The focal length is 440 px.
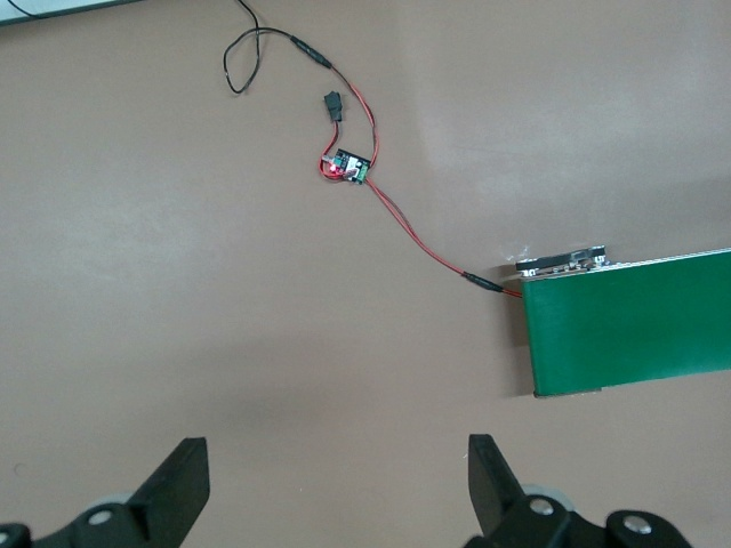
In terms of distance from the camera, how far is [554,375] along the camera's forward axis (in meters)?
0.56

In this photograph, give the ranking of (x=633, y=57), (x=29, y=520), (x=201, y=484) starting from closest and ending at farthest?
(x=201, y=484)
(x=633, y=57)
(x=29, y=520)

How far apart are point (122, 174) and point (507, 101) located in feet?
1.81

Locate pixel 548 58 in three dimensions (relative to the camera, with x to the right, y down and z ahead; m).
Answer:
(0.242, -0.297, 0.592)

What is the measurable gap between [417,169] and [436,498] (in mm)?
479

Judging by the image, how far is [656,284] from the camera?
1.776ft

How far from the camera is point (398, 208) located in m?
0.62

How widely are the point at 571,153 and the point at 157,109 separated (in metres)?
0.58

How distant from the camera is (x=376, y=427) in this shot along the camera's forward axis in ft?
2.12

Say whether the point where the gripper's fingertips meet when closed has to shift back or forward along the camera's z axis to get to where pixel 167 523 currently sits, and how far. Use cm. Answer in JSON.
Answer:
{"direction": "back", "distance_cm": 4.5}

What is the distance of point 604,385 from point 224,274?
0.53m

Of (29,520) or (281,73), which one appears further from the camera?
(29,520)

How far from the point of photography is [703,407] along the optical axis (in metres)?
0.62

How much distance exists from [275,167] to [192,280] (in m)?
0.20

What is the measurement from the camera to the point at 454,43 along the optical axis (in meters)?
0.60

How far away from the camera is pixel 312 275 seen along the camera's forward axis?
0.63 metres

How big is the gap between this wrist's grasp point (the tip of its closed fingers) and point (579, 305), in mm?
473

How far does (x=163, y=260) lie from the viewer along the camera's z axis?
0.64 m

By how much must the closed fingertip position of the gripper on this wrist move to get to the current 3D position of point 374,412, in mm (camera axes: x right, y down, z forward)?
(18, 133, 480)

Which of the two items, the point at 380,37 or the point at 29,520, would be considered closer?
the point at 380,37

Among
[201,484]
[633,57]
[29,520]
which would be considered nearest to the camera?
[201,484]

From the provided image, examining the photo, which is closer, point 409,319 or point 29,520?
point 409,319

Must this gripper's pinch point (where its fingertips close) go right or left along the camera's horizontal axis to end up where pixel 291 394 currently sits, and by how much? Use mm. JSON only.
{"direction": "left", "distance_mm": 103}

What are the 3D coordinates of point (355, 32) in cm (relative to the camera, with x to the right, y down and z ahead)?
(-1.8, -33.6, 60.0)

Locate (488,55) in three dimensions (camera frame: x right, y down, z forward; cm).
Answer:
(16.1, -30.3, 59.5)

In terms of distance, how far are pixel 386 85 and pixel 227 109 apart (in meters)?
0.22

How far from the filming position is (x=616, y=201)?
603 mm
